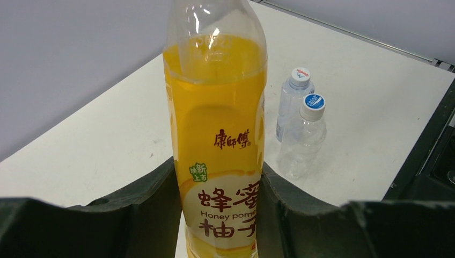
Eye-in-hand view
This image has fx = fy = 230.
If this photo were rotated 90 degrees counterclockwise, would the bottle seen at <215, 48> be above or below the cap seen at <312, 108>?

Below.

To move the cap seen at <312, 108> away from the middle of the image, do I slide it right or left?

Right.

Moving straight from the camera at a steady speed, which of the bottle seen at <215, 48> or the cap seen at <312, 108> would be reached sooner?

The bottle.

